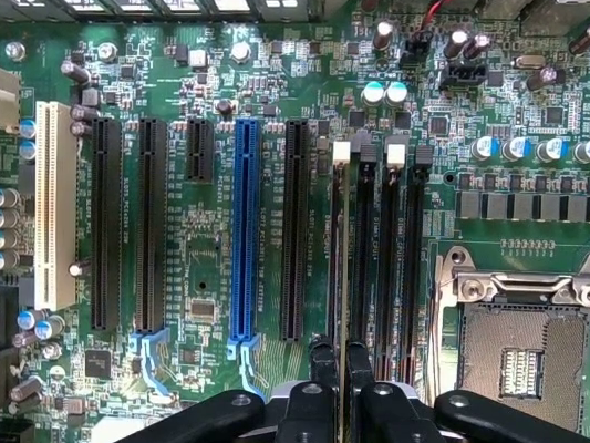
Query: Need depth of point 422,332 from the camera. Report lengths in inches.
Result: 7.0
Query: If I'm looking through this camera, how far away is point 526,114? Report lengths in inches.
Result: 6.9
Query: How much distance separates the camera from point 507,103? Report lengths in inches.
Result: 6.9
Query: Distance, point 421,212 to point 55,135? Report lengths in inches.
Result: 5.9
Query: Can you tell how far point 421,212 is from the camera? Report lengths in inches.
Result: 6.9
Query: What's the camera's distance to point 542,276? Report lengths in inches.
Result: 6.8
